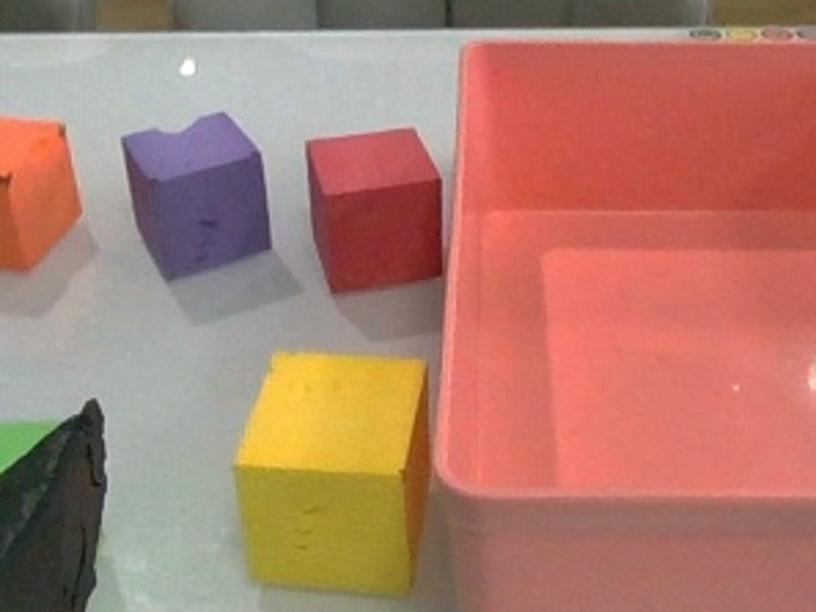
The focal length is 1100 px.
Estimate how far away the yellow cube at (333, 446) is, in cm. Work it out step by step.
Real span ≈ 8.7 cm
Opposite edges: (322, 592), (340, 354)
Span in the image = √((340 − 322)² + (592 − 354)²) = 239 px
Depth = focal length × real span ÷ span in the image = 1100 × 8.7 ÷ 239 = 40.0 cm
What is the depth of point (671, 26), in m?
0.97
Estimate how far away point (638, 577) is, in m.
0.33
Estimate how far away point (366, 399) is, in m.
0.40
